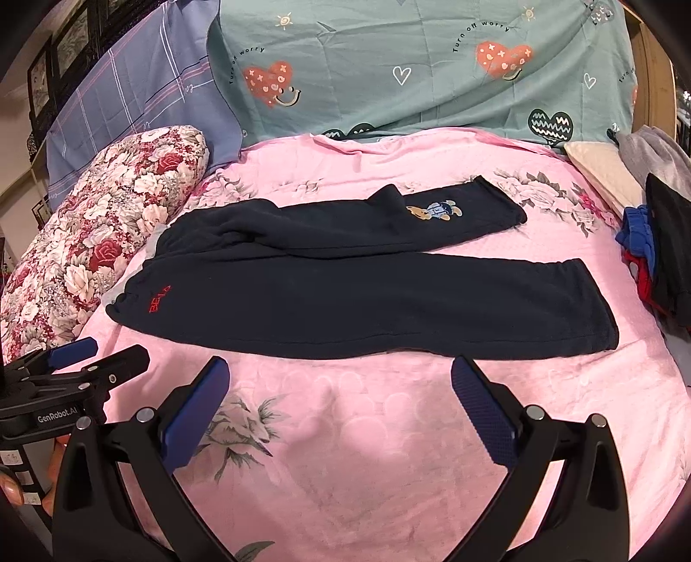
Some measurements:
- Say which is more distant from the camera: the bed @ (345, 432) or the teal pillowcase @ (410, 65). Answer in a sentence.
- For the bed @ (345, 432) versus the teal pillowcase @ (410, 65), the deeper object is the teal pillowcase.
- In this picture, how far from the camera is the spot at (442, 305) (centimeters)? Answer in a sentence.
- The spot at (442, 305) appears at a camera distance of 24 cm.
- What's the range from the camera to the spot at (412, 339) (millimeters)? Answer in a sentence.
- The depth of the spot at (412, 339) is 221 mm.
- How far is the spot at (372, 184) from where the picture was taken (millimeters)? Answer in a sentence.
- Relative to the camera, the spot at (372, 184) sits at a depth of 442 mm.
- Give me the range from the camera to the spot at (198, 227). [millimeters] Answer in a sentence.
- The depth of the spot at (198, 227) is 405 mm.
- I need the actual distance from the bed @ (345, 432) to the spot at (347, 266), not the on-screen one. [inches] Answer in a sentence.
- The actual distance between the bed @ (345, 432) and the spot at (347, 266) is close to 7 in.
